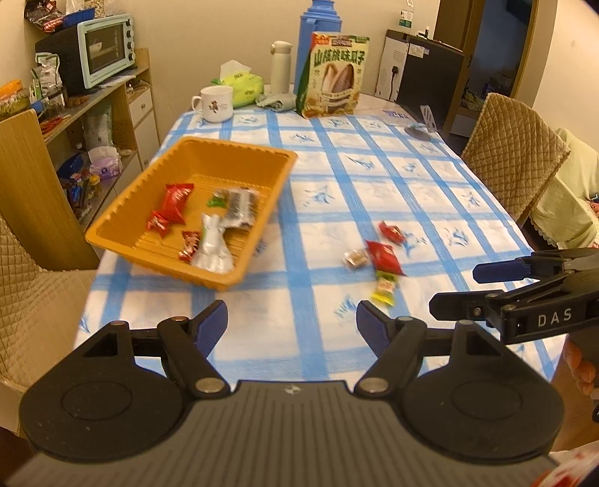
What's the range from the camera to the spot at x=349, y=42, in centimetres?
The depth is 59 centimetres.

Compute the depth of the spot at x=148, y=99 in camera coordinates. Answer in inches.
Roughly 47 inches.

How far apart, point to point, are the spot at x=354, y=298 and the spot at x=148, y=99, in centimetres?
The distance is about 143 centimetres.

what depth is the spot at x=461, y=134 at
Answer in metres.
Approximately 2.82 metres.

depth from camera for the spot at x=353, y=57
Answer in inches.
I'd estimate 25 inches.

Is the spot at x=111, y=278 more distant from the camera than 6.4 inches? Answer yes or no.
yes

